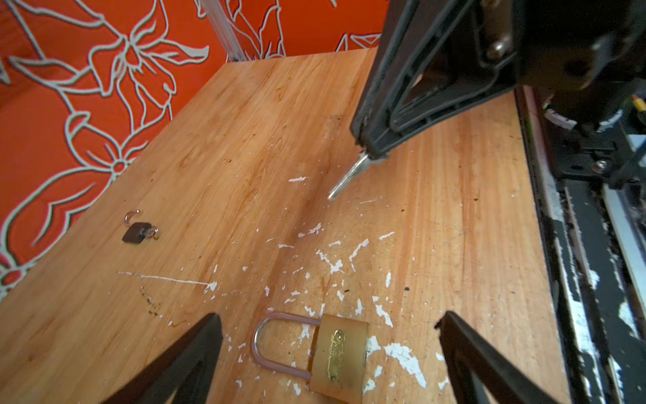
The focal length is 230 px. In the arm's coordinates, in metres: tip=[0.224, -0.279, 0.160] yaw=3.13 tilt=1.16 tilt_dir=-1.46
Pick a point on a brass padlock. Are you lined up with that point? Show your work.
Brass padlock: at (335, 377)
Where the gripper would land if lowered vertically: (366, 357)
Gap right in the image ~ -0.027 m
Gap up in the image ~ -0.013 m
Image right, in the arm's axes = (cos(yaw), sin(yaw)) = (cos(3.13), sin(3.13)) = (-1.000, 0.012)
Image up, in the arm's axes = (-sin(yaw), cos(yaw)) = (-0.012, -1.000)
Move = gap right * image right + gap up * image up = -0.027 * (-1.000, 0.012) + (-0.013) * (-0.012, -1.000) = (0.027, 0.013) m
Target = tip + move = (0.224, -0.279) + (0.027, 0.013) = (0.251, -0.266) m
Length of the move = sqrt(0.027**2 + 0.013**2) = 0.030 m
Lined up (within 0.02 m)? 0.030 >= 0.02, so no
